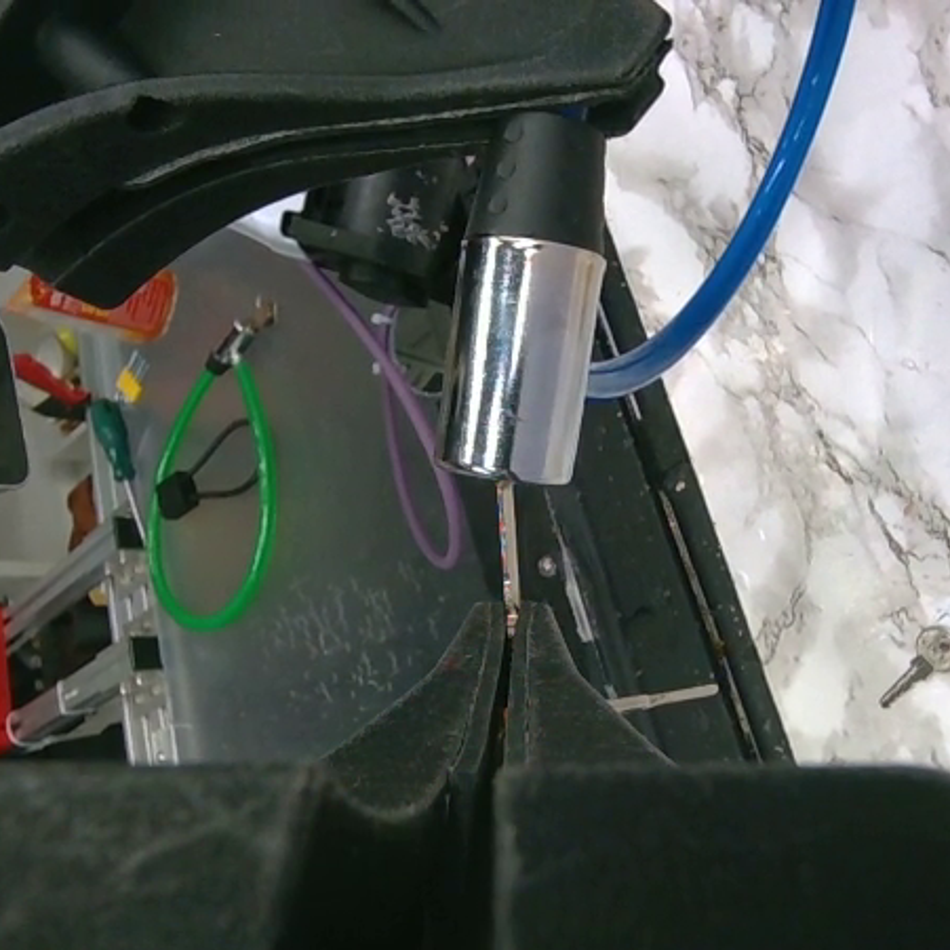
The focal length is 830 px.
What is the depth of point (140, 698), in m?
0.727
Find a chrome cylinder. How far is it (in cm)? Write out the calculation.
Position in the image: (529, 293)
Edges: (499, 480), (537, 240)
Span in the image = sqrt((537 - 499)^2 + (480 - 240)^2) = 243 px
Real span: about 3.9 cm
Distance from the camera = focal length * real span / span in the image = 830 * 3.9 / 243 = 13.3 cm
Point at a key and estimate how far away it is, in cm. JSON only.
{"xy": [936, 643], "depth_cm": 35.0}
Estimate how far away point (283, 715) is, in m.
0.620
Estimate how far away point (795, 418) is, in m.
0.397
